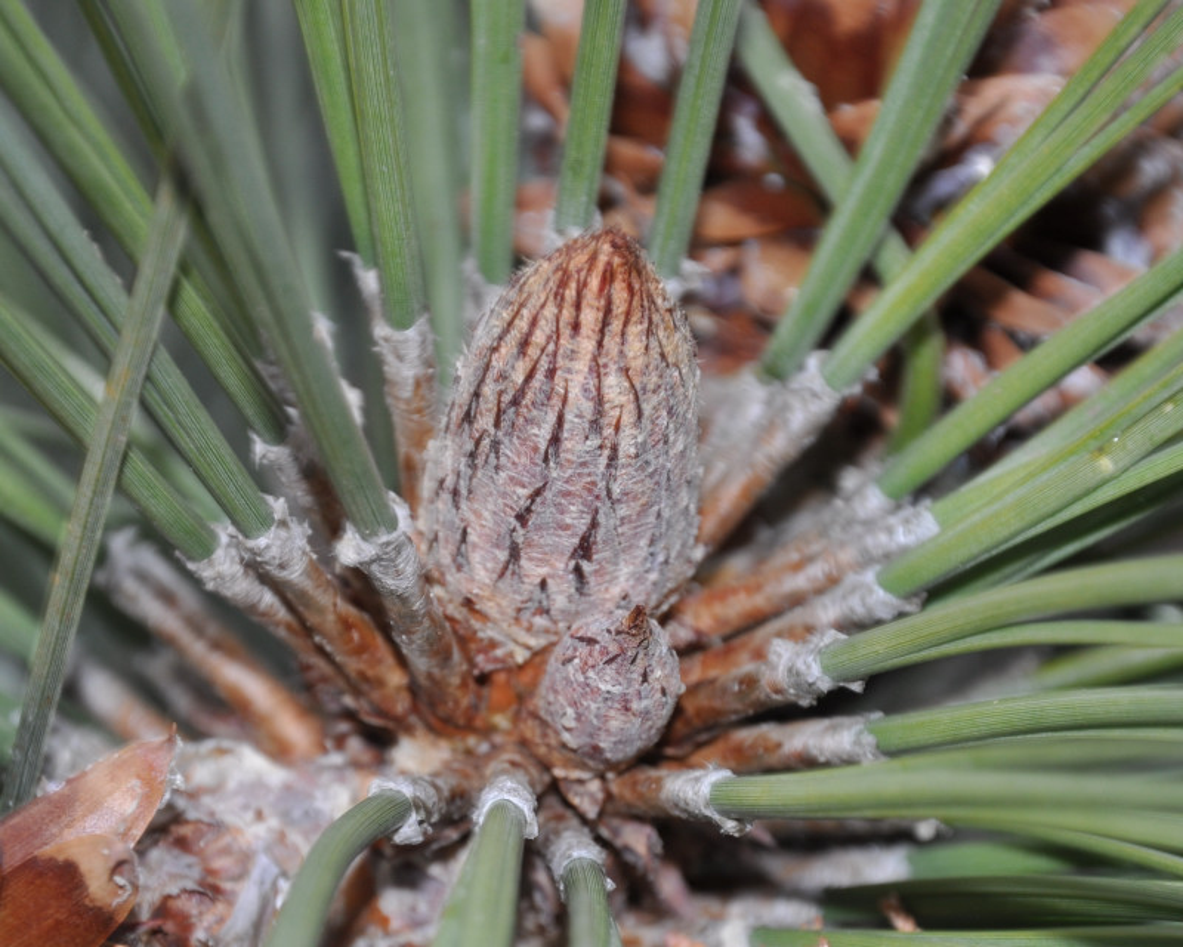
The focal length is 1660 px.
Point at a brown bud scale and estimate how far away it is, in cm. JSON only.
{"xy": [565, 455], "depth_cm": 5.6}
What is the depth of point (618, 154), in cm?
6.9
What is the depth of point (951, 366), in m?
0.07
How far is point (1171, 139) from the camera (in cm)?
6.1
